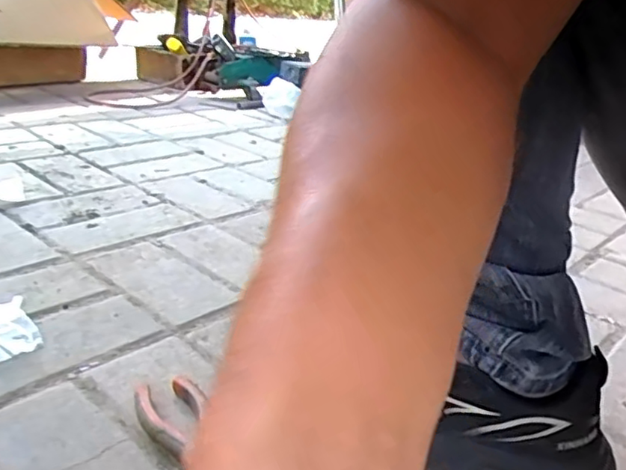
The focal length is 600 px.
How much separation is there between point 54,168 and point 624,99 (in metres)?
0.907

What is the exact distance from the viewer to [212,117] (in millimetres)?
1503

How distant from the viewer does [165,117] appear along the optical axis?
1.449m

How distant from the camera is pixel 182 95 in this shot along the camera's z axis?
1.661 meters

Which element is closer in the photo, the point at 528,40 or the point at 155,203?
the point at 528,40

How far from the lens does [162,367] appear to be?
528 millimetres

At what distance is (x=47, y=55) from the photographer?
1.569m

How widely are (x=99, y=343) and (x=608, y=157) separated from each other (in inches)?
17.71

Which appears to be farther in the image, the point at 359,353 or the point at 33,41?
the point at 33,41

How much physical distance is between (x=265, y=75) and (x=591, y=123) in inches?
54.72

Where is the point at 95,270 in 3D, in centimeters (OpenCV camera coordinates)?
(-25.0, 4.1, 69.1)

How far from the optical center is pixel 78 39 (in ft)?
5.291

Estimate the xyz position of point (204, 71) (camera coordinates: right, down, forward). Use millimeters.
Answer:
(-311, -468, 1716)

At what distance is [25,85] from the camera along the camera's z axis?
1560 millimetres

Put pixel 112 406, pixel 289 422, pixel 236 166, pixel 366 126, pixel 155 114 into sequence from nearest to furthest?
1. pixel 289 422
2. pixel 366 126
3. pixel 112 406
4. pixel 236 166
5. pixel 155 114

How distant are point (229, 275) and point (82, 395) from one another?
250 mm

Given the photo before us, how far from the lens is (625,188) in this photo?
385 mm

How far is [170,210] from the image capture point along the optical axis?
2.879 feet

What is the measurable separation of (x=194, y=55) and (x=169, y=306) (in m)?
1.341

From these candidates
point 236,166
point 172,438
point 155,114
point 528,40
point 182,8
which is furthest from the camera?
point 182,8

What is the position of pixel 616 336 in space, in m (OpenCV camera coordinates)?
(0.344, 0.115, 0.664)

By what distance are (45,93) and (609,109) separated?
1516 mm

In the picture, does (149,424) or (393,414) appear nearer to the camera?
(393,414)
